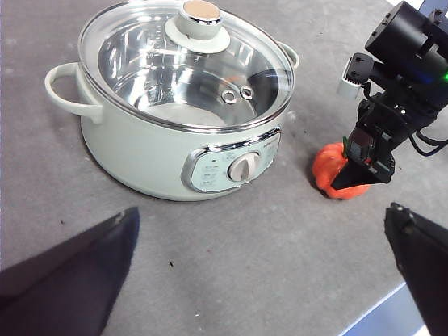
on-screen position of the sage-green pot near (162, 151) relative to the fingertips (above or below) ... above
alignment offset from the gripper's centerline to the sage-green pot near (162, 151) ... left 100 mm; down 63 mm
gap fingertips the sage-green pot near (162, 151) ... 250 mm
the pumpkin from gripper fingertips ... 364 mm
